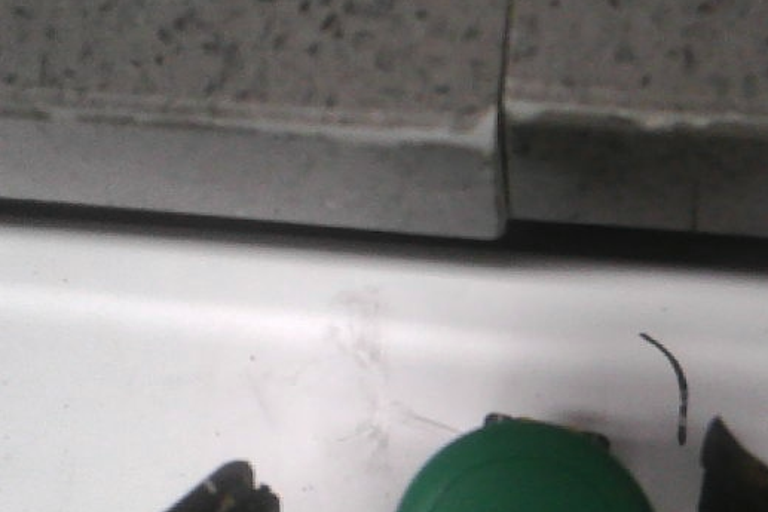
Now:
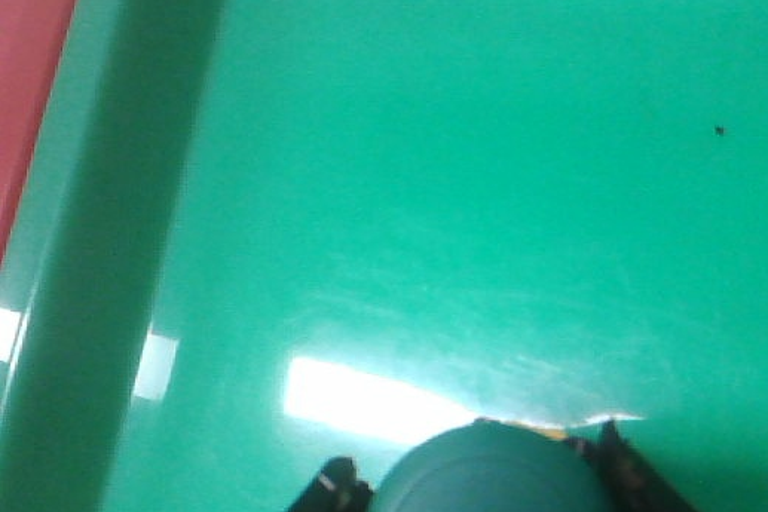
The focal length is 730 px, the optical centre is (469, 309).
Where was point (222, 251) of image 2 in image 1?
out of view
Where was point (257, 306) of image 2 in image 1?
out of view
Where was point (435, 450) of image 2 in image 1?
moved
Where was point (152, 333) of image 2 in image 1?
out of view
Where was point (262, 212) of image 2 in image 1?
out of view
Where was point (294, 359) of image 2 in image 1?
out of view
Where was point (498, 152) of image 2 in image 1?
out of view
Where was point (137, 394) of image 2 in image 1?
out of view
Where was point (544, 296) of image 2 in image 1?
out of view
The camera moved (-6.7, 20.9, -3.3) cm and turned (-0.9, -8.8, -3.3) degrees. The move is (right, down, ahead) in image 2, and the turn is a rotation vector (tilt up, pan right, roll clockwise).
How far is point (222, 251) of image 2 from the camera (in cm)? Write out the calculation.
Same point in image 1: out of view, so can't triangulate
Estimated depth ≈ 20.4 cm
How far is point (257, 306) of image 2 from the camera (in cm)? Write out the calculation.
Same point in image 1: out of view, so can't triangulate
Estimated depth ≈ 19.9 cm
